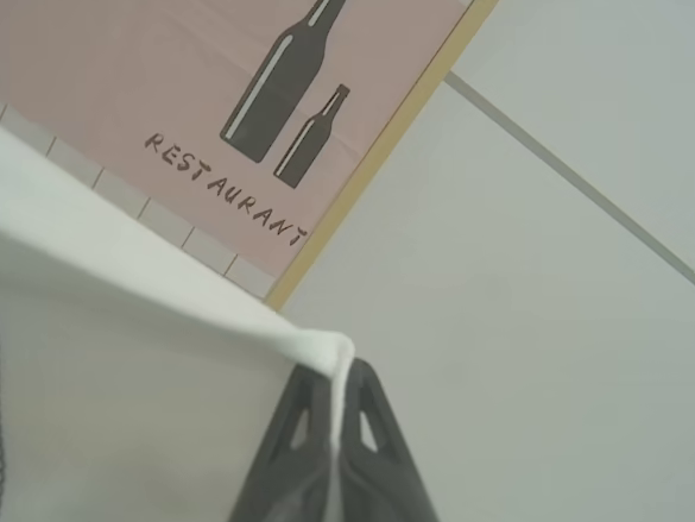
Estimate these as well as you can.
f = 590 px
Operator: I want to know how far the surface at (575, 220) is from the surface at (370, 108).
[A] 9 centimeters [B] 69 centimeters [C] 35 centimeters [D] 17 centimeters
Robot: C
Operator: How do the surface at (626, 104) and the surface at (370, 108) compare, which is closer to the camera?
[A] the surface at (370, 108) [B] the surface at (626, 104)
Robot: A
Operator: Need to know the nearer one: the surface at (210, 86) or the surface at (543, 109).
[A] the surface at (210, 86) [B] the surface at (543, 109)
Robot: A
Operator: Please tell me the depth of the surface at (694, 131) as seen from the camera.
[A] 75 centimeters [B] 150 centimeters
Robot: A
Operator: Which is the far one, the surface at (330, 81) or the surface at (575, 220)?
[A] the surface at (330, 81) [B] the surface at (575, 220)
Robot: B
Operator: For the log: distance between the surface at (330, 81) and the surface at (543, 109)?
[A] 29 centimeters [B] 50 centimeters [C] 88 centimeters
Robot: A
Operator: How far is the surface at (210, 86) to the surface at (626, 104)?
[A] 49 centimeters [B] 28 centimeters
Robot: A
